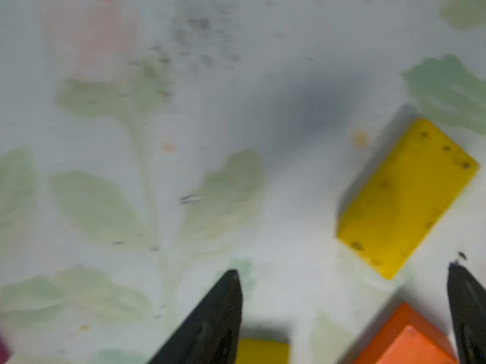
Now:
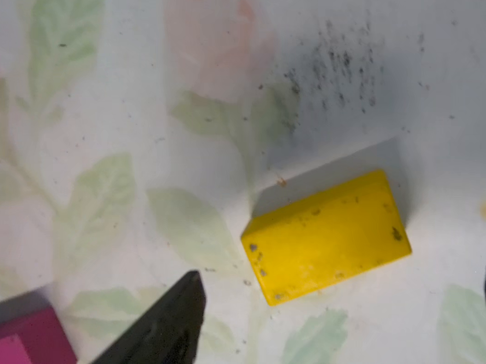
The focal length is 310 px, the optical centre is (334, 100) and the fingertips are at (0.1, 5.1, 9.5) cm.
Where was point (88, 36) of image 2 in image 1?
out of view
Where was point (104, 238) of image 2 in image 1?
[16, 230]
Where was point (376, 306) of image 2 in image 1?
[277, 249]
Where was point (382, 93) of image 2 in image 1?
[243, 48]
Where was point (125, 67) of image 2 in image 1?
[9, 67]
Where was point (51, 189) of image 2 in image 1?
out of view
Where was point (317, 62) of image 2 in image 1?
[179, 31]
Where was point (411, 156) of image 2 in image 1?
[279, 101]
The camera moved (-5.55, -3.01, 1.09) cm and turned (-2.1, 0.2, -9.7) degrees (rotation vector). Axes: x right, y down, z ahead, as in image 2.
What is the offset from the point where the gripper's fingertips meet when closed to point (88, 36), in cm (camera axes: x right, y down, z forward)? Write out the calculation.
Match in image 1: out of view, so can't triangulate
Depth ~ 12.4 cm
Right of the camera ~ -9.9 cm
Down from the camera ~ -2.4 cm
Offset = (right, down, depth) - fingertips = (-9.9, -2.4, 12.4) - (0.1, 5.1, 9.5) = (-10.0, -7.5, 2.9) cm
Between the fingers? no
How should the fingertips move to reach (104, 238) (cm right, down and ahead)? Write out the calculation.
Match in image 1: (16, 230)
Lens distortion: small
With the camera's turn undone = (16, 230) rotated by (2.1, -0.2, 9.7) degrees = (1, 163)
Parallax in x = 1 - 104 = -103 px
Pixels from centre = 1 - 334 = -333 px
Depth = (focal length * move right - pixels from centre * move ahead) / parallax = (310 * (-5.55) - (-333) * 1.09) / (-103) = (-1720.5 - (-362.97)) / (-103) = -1357.53 / (-103) = 13.2 cm
Right of the camera ~ -9.8 cm
Down from the camera ~ 5.5 cm
Offset = (right, down, depth) - fingertips = (-9.8, 5.5, 13.2) - (0.1, 5.1, 9.5) = (-9.9, 0.4, 3.7) cm
Between the fingers? no
